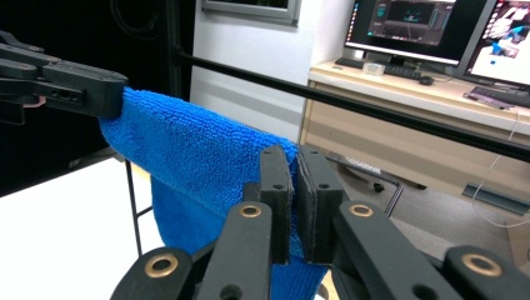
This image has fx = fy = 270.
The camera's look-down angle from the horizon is 30 deg.
